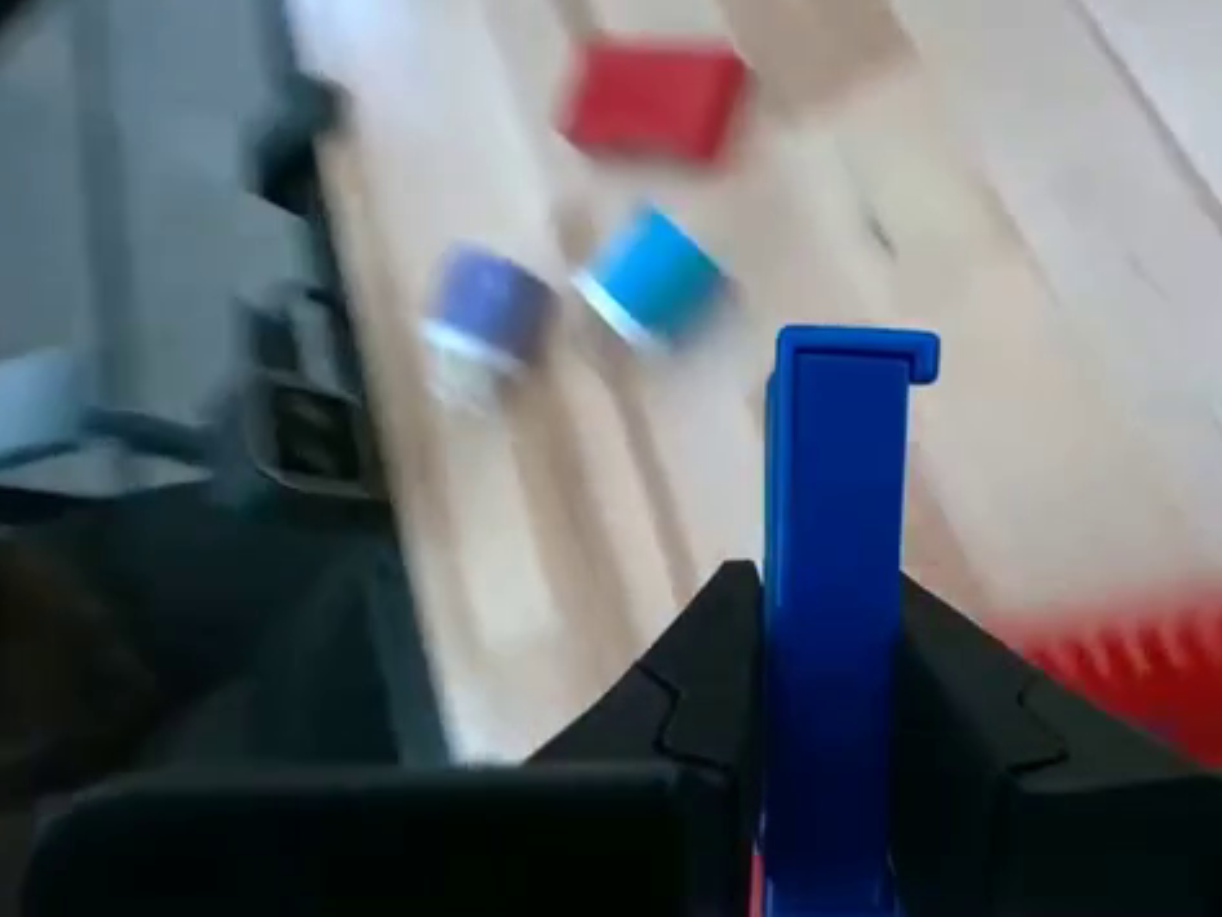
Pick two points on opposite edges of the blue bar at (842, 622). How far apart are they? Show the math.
Actual span ≈ 1.3 cm
Edge pixels: (765, 616), (897, 627)
Span in the image = √((897 − 765)² + (627 − 616)²) = 132 px
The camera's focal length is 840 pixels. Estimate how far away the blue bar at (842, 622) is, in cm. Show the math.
Depth = focal length × actual span ÷ span in the image = 840 × 1.3 ÷ 132 = 8.3 cm
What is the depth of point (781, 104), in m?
0.272
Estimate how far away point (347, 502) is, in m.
0.290
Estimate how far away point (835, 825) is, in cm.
8.4
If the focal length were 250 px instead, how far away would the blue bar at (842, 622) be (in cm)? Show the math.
Depth = focal length × actual span ÷ span in the image = 250 × 1.3 ÷ 132 = 2.5 cm
